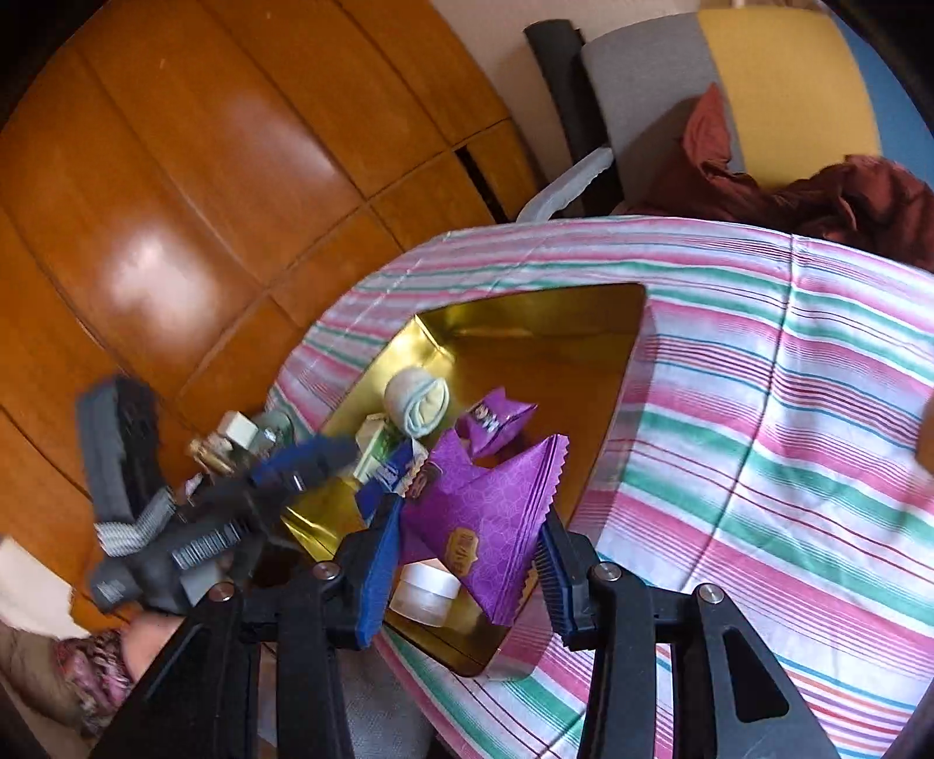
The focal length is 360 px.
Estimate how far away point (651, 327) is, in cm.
22.7
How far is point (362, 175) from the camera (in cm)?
84.6
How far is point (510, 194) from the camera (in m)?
1.153
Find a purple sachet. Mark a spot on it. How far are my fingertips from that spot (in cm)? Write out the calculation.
Where the fingertips would meet: at (467, 507), depth ≈ 12.9 cm
Purple sachet: at (491, 422), depth ≈ 24.1 cm
Forward = object depth - fingertip depth = 24.1 - 12.9 = 11.2 cm
Right of the fingertips ≈ 1.7 cm
Down from the fingertips ≈ -2.7 cm
Total distance = sqrt(forward^2 + right^2 + down^2) = sqrt(11.2^2 + 1.7^2 + (-2.7)^2) = 11.6 cm
